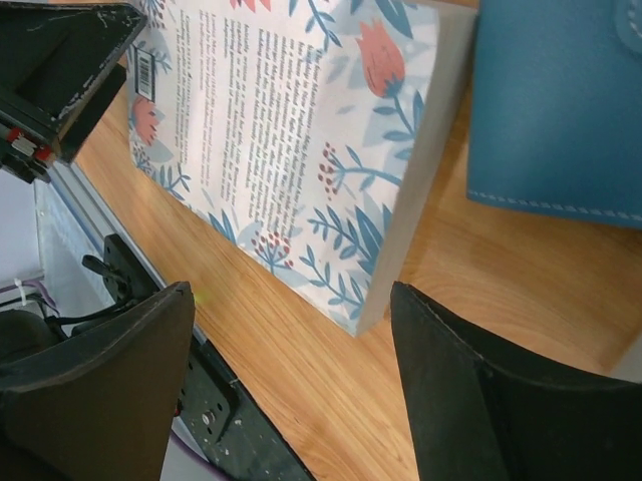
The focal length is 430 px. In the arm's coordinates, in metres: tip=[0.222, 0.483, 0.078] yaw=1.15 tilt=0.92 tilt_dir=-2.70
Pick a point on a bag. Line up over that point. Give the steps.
Bag: at (595, 139)
Where the gripper would land: (341, 261)
Gap right in the picture ≈ 0.076 m
Gap up in the picture ≈ 0.053 m
Picture right, in the arm's axes = (cos(yaw), sin(yaw)) = (cos(1.15), sin(1.15)) = (0.408, 0.913)
Picture up, in the arm's axes = (-sin(yaw), cos(yaw)) = (-0.913, 0.408)
Move = gap right × picture right + gap up × picture up = 0.076 × (0.408, 0.913) + 0.053 × (-0.913, 0.408) = (-0.017, 0.091) m
New position = tip + move = (0.222, 0.483) + (-0.017, 0.091) = (0.205, 0.574) m
Length of the move = √((-0.017)² + 0.091²) = 0.093 m
Lined up already (within 0.02 m)? 0.093 ≥ 0.02, so no
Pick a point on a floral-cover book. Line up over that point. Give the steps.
Floral-cover book: at (279, 84)
Where the gripper would land: (341, 261)
Gap right in the picture ≈ -0.030 m
Gap up in the picture ≈ 0.068 m
Picture right, in the arm's axes = (cos(yaw), sin(yaw)) = (cos(1.15), sin(1.15)) = (0.408, 0.913)
Picture up, in the arm's axes = (-sin(yaw), cos(yaw)) = (-0.913, 0.408)
Move = gap right × picture right + gap up × picture up = -0.030 × (0.408, 0.913) + 0.068 × (-0.913, 0.408) = (-0.074, 0.000) m
New position = tip + move = (0.222, 0.483) + (-0.074, 0.000) = (0.148, 0.483) m
Length of the move = √((-0.074)² + 0.000²) = 0.074 m
Lined up already (within 0.02 m)? 0.074 ≥ 0.02, so no
